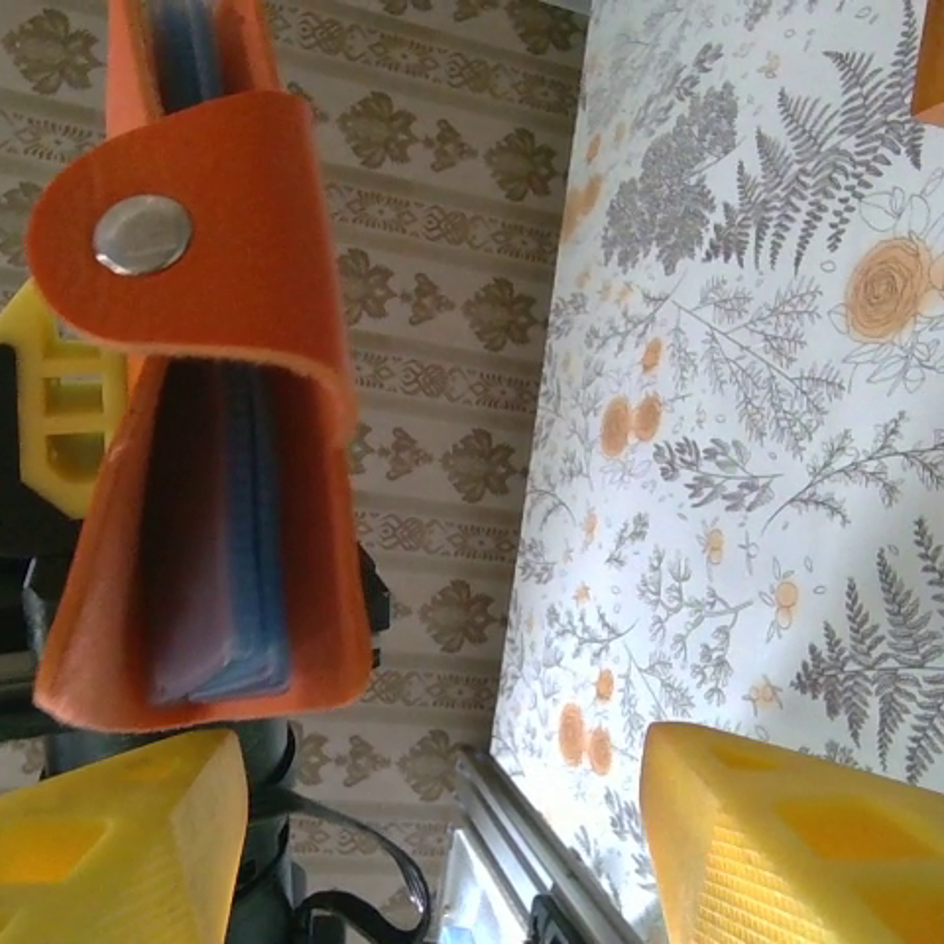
Suppose a robot must pull the silver snap, not push it, so it lines up with the image centre. Which side of the silver snap should the gripper hold, left or right?
=> Right.
After exchanging the two side halves of this picture, would the right half contain the silver snap?
=> Yes.
